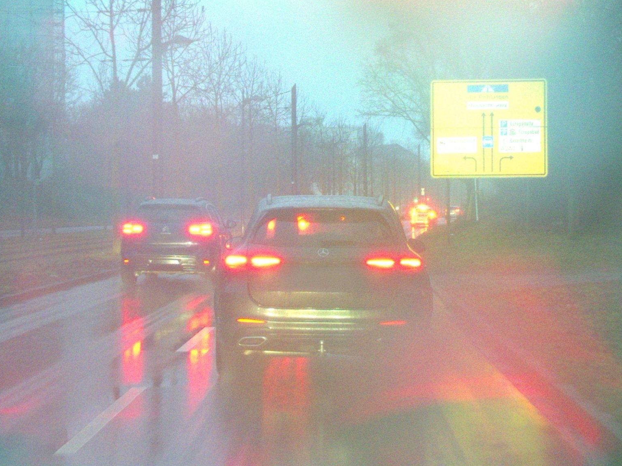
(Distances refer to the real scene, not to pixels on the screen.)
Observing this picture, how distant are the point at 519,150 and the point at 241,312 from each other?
31837 millimetres

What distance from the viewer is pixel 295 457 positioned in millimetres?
10918

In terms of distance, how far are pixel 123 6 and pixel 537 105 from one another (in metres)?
13.3

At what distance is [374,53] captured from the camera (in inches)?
1659

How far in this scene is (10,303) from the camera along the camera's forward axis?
2022cm

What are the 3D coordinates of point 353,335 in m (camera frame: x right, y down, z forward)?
(0.33, 0.80, 11.00)

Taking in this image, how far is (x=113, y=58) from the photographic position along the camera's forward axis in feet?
115

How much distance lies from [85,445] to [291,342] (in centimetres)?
253

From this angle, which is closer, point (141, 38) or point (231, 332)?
point (231, 332)

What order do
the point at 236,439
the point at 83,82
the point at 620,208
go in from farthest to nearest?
the point at 83,82, the point at 620,208, the point at 236,439

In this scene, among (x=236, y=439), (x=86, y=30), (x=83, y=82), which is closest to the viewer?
(x=236, y=439)

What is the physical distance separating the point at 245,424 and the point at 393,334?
1.35 m

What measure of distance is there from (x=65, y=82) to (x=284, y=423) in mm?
57530

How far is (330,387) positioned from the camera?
11.0 meters

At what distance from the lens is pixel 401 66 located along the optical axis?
1662 inches

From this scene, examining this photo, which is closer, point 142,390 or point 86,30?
point 142,390

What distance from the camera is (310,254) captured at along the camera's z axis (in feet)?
36.2

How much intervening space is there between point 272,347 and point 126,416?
1.34 metres

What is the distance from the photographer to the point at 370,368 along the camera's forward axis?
10980 mm

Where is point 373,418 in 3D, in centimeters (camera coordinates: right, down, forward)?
(49, 144, 1092)

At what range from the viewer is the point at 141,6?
35.2m

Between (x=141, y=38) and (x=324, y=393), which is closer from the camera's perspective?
(x=324, y=393)

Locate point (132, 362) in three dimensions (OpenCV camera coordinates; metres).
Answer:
(-1.38, 0.99, 10.86)
